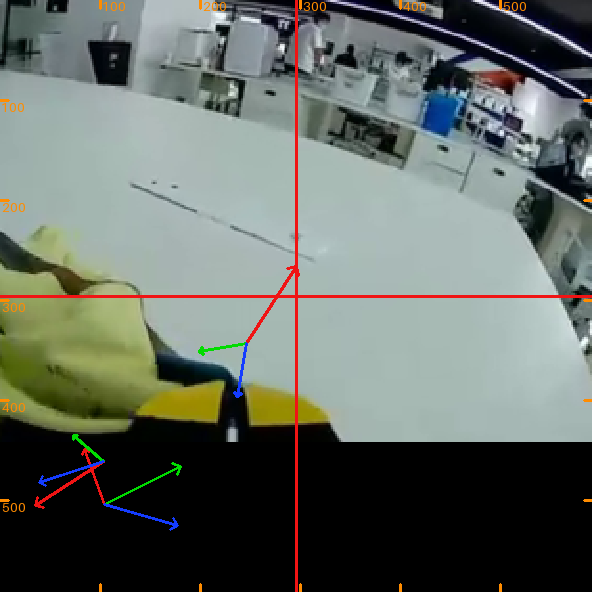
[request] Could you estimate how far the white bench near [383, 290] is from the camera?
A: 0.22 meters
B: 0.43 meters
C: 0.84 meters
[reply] B
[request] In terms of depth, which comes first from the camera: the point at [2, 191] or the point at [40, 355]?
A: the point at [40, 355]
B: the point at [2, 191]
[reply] A
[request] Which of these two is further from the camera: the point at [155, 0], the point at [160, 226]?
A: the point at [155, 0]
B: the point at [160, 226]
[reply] A
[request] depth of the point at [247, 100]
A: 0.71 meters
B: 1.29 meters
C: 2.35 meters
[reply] C
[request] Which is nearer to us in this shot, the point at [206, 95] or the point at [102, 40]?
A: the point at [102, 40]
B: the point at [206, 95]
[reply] A
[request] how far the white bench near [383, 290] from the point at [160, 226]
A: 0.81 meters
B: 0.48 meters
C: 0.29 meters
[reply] C
